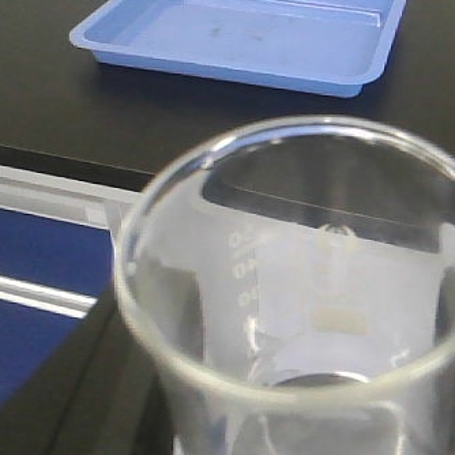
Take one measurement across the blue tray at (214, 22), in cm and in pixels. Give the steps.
Physical size ≈ 32.4 cm
Opposite edges: (99, 9), (391, 43)
Size in pixels = √((391 − 99)² + (43 − 9)²) = 294 px
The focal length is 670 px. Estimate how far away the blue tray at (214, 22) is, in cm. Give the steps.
Depth = focal length × physical size / size in pixels = 670 × 32.4 / 294 = 73.8 cm
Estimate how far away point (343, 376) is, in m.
0.12
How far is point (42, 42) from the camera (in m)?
0.74
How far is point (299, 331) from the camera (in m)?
0.13
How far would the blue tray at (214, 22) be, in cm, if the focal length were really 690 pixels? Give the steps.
Depth = focal length × physical size / size in pixels = 690 × 32.4 / 294 = 76.0 cm
